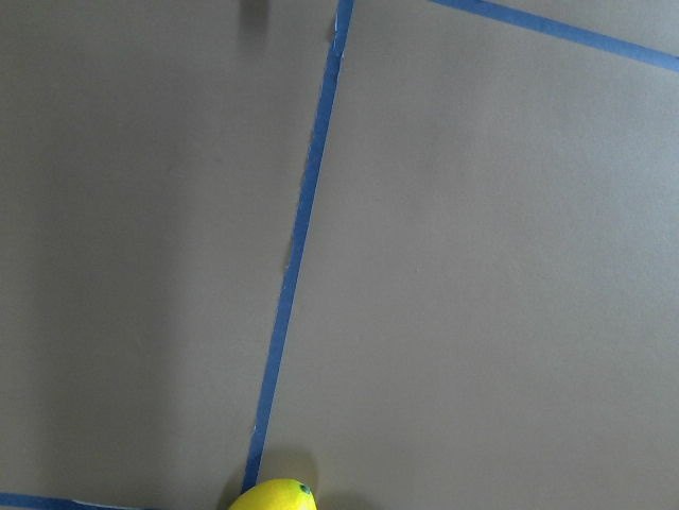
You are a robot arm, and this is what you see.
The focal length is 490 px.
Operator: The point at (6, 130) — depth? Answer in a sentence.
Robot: The estimated depth of the point at (6, 130) from the camera is 12.1 inches.
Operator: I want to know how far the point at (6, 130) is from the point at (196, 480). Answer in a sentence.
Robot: The distance from the point at (6, 130) to the point at (196, 480) is 10.6 inches.
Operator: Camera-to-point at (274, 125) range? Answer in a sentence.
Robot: The z-distance from the camera to the point at (274, 125) is 12.9 inches.
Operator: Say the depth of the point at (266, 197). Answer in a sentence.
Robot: From the viewpoint of this photo, the point at (266, 197) is 13.2 inches away.
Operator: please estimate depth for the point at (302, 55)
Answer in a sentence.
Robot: The point at (302, 55) appears at a camera distance of 12.8 inches.
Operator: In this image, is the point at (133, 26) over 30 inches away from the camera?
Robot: no
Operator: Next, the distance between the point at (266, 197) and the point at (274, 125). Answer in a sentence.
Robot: Measured in 3D, the distance from the point at (266, 197) to the point at (274, 125) is 1.9 inches.
